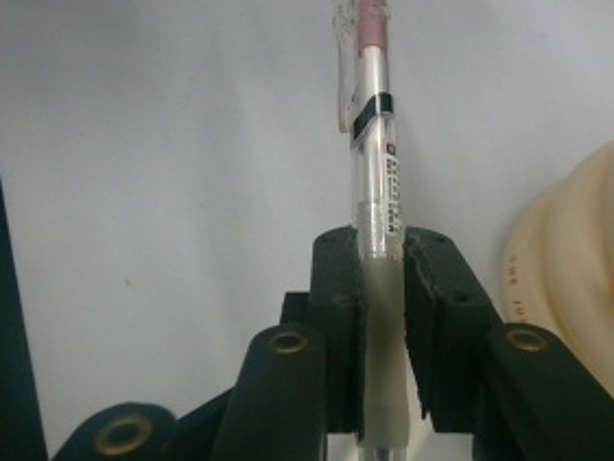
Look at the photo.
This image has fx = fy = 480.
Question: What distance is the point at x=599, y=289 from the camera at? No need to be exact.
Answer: About 5 in.

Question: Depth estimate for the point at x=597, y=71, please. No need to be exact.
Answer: About 9 in.

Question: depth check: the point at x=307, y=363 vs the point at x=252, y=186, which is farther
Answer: The point at x=252, y=186.

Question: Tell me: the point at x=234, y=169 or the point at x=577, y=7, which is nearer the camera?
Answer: The point at x=234, y=169.

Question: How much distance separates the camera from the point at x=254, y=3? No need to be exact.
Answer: About 9 in.

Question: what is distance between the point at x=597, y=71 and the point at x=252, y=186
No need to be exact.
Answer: About 8 in.

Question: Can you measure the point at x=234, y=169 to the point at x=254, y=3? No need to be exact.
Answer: About 4 in.

